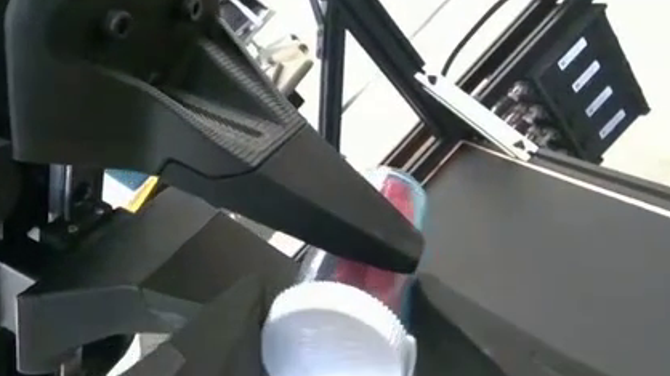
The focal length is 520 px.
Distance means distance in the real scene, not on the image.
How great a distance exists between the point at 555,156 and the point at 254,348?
0.507 m

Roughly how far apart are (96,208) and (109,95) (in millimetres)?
50

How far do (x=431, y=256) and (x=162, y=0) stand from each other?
18.70 inches

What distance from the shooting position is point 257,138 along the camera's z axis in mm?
98

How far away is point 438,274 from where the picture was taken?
0.524 m

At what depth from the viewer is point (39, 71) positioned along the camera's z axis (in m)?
0.085

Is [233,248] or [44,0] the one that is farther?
[233,248]

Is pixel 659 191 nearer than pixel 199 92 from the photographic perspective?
No

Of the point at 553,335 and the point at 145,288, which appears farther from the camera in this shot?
the point at 553,335

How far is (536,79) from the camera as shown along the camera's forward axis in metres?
0.647

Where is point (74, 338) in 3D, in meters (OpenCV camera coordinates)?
(-0.061, 0.035, 0.115)

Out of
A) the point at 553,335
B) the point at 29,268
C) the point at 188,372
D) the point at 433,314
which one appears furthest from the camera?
the point at 553,335

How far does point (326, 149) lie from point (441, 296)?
0.115 ft

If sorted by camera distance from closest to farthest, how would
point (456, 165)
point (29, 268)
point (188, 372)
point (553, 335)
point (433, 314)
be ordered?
point (188, 372), point (433, 314), point (29, 268), point (553, 335), point (456, 165)

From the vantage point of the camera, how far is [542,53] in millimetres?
648

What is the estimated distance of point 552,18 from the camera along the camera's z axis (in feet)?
2.156

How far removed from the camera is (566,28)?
649mm

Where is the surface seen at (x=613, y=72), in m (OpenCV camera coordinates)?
(0.346, -0.144, 0.685)

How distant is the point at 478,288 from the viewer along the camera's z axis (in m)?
0.481

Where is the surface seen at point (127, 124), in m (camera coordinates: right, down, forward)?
(-0.039, -0.012, 0.094)

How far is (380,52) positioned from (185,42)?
486 mm

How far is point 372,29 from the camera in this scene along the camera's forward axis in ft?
1.834

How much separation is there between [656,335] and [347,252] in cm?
35.1
